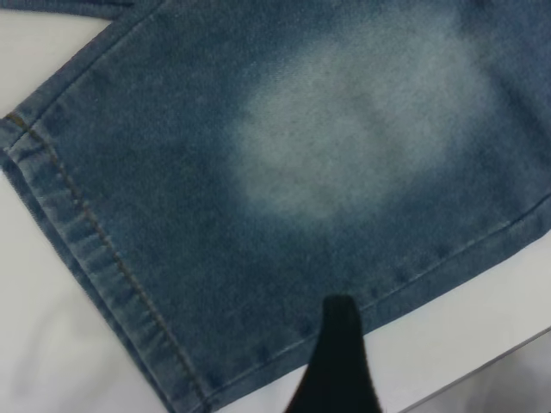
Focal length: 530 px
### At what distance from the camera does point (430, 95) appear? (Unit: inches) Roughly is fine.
About 10 inches.

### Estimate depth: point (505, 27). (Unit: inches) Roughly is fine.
11 inches or so.

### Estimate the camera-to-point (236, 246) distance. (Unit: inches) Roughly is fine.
About 10 inches from the camera.

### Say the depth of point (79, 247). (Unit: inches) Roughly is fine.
Around 10 inches.

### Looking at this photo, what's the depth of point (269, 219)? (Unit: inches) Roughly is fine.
About 10 inches.

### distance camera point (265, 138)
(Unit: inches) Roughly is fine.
10 inches, roughly.

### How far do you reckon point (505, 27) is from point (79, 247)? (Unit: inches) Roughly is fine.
Roughly 9 inches.

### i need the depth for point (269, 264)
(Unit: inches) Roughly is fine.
10 inches, roughly.

